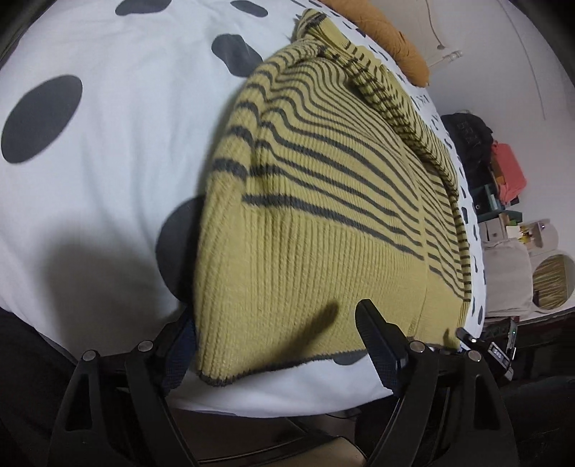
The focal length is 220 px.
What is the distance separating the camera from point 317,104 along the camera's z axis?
16.1cm

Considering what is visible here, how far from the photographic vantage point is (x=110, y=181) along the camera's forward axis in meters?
0.082

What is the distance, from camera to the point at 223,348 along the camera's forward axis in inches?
3.49

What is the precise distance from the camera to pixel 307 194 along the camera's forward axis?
0.119 meters

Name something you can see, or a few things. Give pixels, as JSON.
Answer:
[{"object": "orange pillow", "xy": [395, 43]}]

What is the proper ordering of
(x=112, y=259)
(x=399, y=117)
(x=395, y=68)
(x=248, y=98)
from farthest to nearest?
(x=395, y=68)
(x=399, y=117)
(x=248, y=98)
(x=112, y=259)

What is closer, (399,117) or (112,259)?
(112,259)

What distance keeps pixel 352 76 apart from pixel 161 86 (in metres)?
0.238

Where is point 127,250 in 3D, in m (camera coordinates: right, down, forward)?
(-0.074, 0.004, 0.087)

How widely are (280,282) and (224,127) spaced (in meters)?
0.101

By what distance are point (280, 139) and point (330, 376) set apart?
16.4cm

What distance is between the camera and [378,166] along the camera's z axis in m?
0.184

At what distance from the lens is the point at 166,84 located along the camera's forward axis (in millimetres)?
103

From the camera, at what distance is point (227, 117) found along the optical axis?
0.418 ft

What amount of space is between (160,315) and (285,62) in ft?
0.693

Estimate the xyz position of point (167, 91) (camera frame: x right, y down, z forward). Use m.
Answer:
(-0.073, -0.096, 0.103)

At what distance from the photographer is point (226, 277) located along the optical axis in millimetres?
90

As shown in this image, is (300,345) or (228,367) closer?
(228,367)
